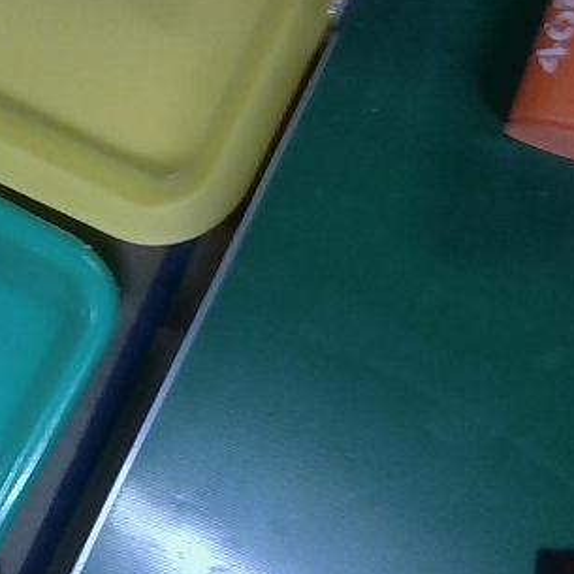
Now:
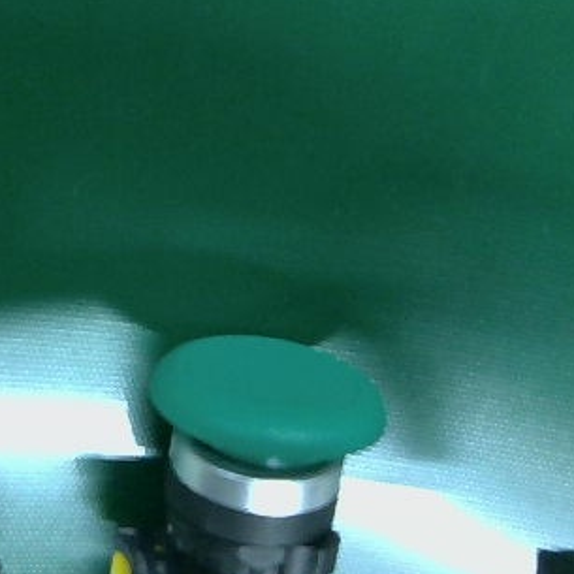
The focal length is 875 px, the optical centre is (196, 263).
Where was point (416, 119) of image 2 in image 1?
[411, 512]
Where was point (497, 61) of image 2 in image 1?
[463, 495]
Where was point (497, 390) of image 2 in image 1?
out of view
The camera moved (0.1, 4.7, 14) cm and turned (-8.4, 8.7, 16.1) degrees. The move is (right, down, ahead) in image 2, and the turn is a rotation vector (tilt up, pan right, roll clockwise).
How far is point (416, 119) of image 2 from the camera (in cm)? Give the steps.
Same point in image 1: (411, 512)
Lens distortion: small
Corrected for the turn = (411, 512) rotated by (8.4, -8.7, -16.1) degrees = (311, 327)
Shift in y = 327 - 119 = 208 px
Pixels from centre = 327 - 263 = 64 px
Depth = (focal length * move down - pixels from centre * move ahead) / shift = (875 * 4.7 - 64 * 14) / 208 = (4112.5 - 896) / 208 = 3216.5 / 208 = 15.5 cm
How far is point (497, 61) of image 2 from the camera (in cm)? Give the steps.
Same point in image 1: (463, 495)
Lens distortion: small
Corrected for the turn = (463, 495) rotated by (8.4, -8.7, -16.1) degrees = (353, 298)
Shift in y = 298 - 61 = 237 px
Pixels from centre = 298 - 263 = 35 px
Depth = (focal length * move down - pixels from centre * move ahead) / shift = (875 * 4.7 - 35 * 14) / 237 = (4112.5 - 490) / 237 = 3622.5 / 237 = 15.3 cm
